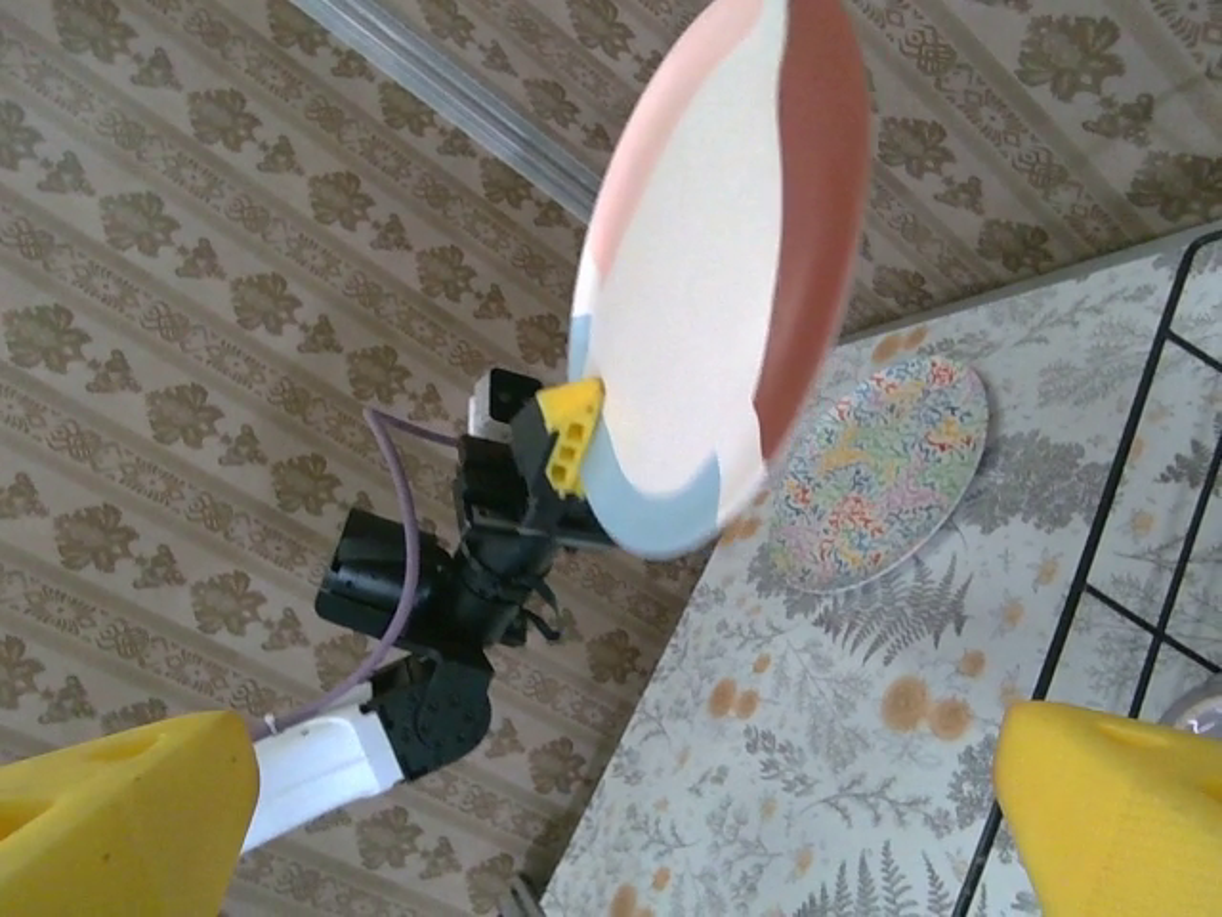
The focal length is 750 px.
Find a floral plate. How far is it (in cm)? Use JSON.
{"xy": [881, 472], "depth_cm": 68.5}
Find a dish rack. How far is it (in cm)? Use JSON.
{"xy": [1165, 335], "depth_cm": 36.7}
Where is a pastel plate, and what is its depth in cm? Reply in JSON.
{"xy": [718, 256], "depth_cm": 31.0}
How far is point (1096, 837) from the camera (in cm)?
7.6
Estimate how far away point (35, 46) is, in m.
0.71
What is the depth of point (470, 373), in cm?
85.9
